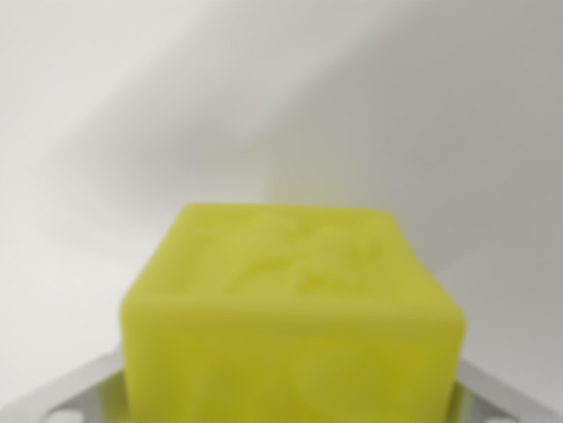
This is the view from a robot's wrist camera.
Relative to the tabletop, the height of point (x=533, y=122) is 0mm.
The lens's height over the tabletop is 140mm.
